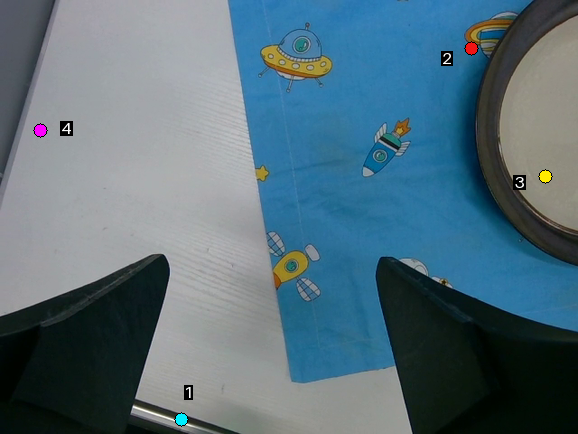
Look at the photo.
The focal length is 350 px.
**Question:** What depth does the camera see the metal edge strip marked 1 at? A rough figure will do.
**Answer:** 31 centimetres

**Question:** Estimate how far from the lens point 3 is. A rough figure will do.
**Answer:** 28 centimetres

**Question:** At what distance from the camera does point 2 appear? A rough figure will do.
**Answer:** 28 centimetres

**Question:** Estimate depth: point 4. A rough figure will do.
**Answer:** 29 centimetres

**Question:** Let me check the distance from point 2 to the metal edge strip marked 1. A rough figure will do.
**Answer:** 40 centimetres

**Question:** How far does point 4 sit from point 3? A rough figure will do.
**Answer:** 42 centimetres

